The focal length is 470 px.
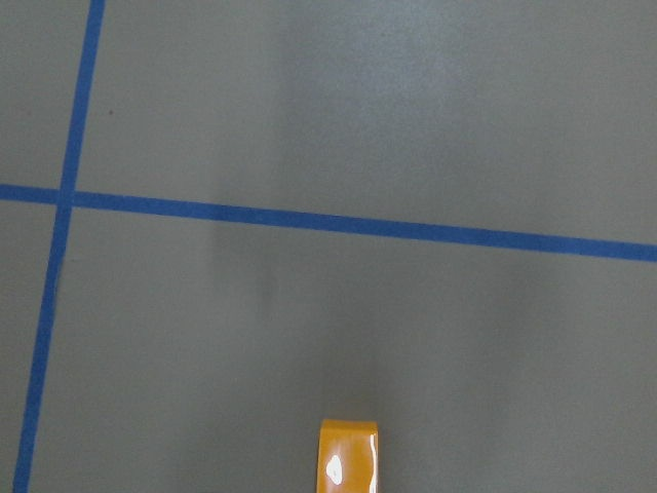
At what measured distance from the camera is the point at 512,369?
0.275 meters

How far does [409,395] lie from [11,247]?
0.260m

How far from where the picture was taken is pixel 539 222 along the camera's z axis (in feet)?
0.920

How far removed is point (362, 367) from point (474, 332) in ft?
0.225

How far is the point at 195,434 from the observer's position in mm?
280

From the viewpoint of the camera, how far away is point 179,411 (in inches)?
11.09

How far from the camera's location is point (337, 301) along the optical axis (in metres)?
0.283

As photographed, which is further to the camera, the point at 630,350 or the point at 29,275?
the point at 29,275

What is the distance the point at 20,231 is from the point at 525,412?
32.3cm

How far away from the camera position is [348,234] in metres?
0.285

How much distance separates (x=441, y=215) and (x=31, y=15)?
0.961ft

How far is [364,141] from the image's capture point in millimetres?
289

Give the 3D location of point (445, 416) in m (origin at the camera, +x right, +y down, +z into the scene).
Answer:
(0.067, 0.099, 0.274)

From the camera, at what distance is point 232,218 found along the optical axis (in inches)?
11.40

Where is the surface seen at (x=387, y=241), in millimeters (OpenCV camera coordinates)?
(35, -2, 284)

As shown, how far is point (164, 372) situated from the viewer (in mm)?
284

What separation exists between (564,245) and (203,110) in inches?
9.15

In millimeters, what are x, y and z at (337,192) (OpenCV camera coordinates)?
(5, -32, 288)

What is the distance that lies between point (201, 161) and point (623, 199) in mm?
254
